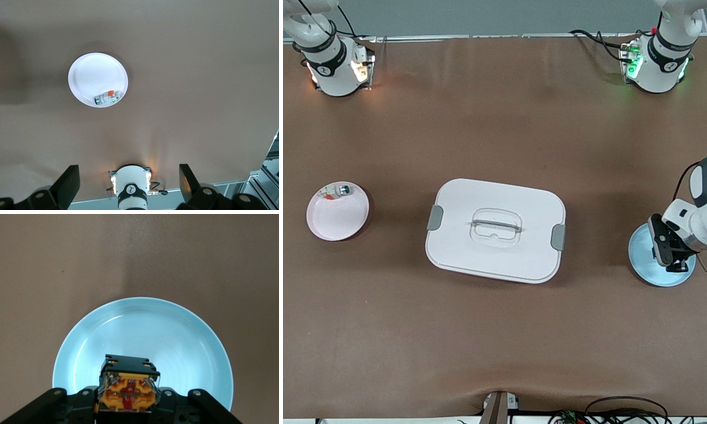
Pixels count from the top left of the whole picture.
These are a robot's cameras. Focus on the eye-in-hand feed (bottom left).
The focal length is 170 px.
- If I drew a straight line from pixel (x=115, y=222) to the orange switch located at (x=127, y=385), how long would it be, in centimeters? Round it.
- 17 centimeters
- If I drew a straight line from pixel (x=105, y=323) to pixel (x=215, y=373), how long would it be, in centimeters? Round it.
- 13 centimeters
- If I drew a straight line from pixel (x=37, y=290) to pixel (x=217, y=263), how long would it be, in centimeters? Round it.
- 20 centimeters
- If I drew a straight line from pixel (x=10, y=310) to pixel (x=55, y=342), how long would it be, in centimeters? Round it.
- 6 centimeters
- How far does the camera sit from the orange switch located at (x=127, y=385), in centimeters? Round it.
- 10 centimeters
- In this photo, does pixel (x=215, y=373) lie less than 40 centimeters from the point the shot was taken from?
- yes
